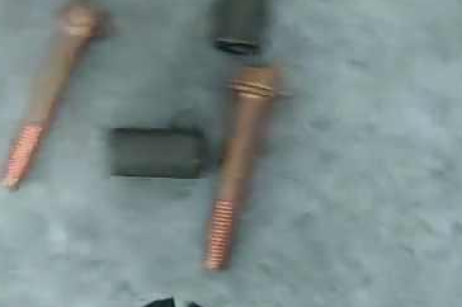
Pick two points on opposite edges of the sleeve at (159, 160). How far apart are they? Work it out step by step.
True span ≈ 1.8 cm
Endpoints: (159, 128), (159, 178)
Span in pixels = 178 - 128 = 50 px
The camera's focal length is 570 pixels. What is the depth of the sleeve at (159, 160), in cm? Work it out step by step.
Distance = focal length · true span / span in pixels = 570 · 1.8 / 50 = 20.5 cm
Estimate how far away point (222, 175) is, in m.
0.211
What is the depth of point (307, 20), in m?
0.211
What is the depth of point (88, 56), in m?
0.223
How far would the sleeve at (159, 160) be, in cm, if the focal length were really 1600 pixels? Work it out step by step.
Distance = focal length · true span / span in pixels = 1600 · 1.8 / 50 = 57.6 cm
